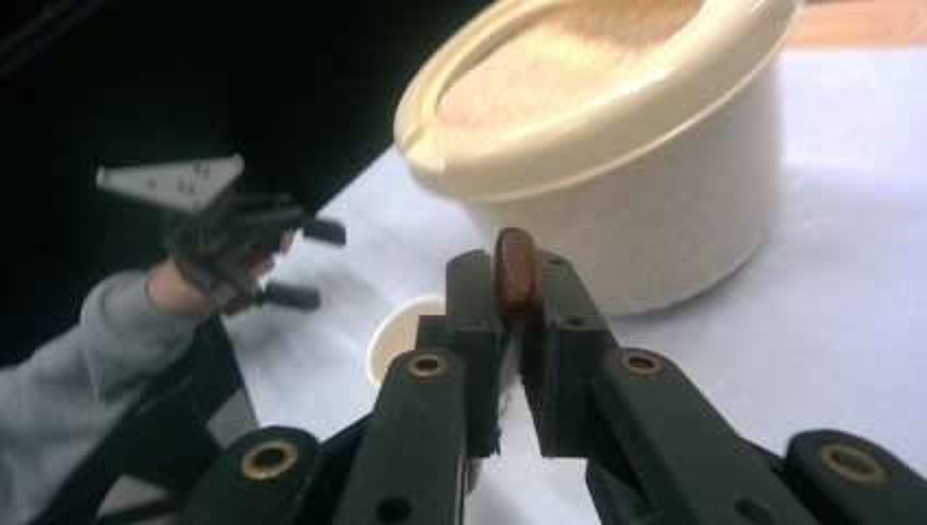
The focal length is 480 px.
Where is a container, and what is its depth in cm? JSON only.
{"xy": [611, 141], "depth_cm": 17.3}
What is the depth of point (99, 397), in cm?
43.5
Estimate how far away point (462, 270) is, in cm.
10.5
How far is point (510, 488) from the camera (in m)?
0.253
